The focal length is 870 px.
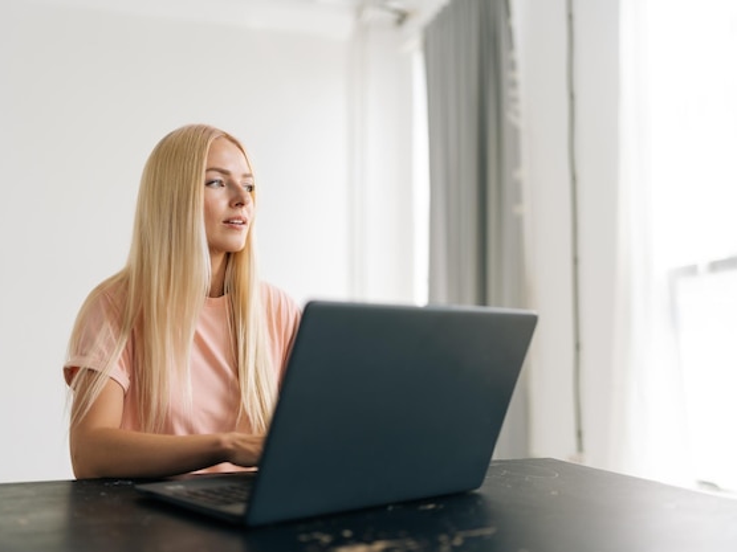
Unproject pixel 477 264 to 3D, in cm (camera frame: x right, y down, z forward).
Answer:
(43, -5, 341)

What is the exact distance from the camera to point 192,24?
429 centimetres

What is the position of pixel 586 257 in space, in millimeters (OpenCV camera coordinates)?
(713, -61, 2872)

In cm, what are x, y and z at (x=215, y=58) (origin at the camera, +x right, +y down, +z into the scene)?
(-76, -108, 432)

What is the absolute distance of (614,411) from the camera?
2.53 m

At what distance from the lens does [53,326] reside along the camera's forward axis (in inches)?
155

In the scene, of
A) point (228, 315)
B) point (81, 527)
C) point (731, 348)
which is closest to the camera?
point (81, 527)

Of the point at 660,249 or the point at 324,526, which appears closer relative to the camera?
the point at 324,526

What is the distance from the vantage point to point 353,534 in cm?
84

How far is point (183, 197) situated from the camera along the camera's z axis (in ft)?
5.51

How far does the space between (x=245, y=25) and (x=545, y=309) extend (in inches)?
88.4

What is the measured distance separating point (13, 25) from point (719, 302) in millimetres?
3321

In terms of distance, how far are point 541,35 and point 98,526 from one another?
274 centimetres

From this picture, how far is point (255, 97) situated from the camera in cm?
436

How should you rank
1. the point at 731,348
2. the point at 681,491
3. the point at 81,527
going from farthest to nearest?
the point at 731,348, the point at 681,491, the point at 81,527

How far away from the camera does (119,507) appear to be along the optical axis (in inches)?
38.1

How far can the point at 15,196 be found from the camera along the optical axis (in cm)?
395

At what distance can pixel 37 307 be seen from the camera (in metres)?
3.92

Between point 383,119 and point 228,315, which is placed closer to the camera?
point 228,315

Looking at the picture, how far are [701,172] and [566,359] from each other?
0.88 meters

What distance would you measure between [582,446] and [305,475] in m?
2.10

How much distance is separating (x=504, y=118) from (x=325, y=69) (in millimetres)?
1515

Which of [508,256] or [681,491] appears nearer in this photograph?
[681,491]
